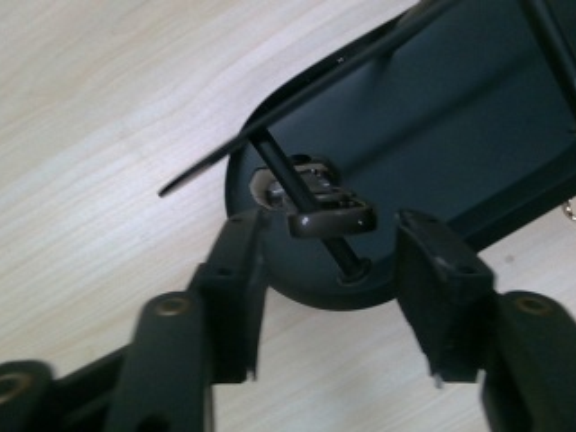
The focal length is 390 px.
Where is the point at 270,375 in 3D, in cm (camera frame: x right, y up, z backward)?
(-1.3, -11.8, -28.7)

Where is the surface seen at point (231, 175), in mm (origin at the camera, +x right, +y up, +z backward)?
(-38, 27, -261)

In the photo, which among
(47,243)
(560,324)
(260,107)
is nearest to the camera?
(560,324)

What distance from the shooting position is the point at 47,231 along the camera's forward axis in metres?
0.270

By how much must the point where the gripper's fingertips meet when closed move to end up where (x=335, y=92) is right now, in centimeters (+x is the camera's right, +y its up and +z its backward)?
(2.0, 8.8, -14.4)

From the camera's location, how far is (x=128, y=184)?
0.875 feet

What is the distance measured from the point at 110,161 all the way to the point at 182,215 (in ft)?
0.198

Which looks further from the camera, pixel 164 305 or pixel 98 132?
pixel 98 132

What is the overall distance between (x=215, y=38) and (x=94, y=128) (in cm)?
10.0

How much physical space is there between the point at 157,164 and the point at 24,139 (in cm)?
9.0

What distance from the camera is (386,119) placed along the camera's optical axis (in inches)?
10.24

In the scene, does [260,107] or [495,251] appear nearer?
[260,107]

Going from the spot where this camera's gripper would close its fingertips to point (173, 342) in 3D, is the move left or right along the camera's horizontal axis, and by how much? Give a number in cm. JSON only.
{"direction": "left", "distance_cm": 2.9}

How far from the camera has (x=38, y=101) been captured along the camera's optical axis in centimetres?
25.8

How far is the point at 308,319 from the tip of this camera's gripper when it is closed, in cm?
18.3

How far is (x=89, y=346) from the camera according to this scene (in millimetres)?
282

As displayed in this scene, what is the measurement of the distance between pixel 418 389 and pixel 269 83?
0.810 feet

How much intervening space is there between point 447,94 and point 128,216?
0.760 feet

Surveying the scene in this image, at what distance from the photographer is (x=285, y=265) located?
0.898 ft

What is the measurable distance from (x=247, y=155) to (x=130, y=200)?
0.285 feet

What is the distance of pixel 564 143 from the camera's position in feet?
0.867

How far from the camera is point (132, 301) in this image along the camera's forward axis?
0.912ft

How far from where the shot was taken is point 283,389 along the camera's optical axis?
0.289 metres

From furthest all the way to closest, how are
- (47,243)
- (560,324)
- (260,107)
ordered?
1. (47,243)
2. (260,107)
3. (560,324)

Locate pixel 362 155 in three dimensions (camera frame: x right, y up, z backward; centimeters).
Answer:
(5.1, 4.1, -26.4)

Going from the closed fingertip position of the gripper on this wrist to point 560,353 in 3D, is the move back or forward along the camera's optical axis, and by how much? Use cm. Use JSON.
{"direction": "back", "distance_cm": 5.6}
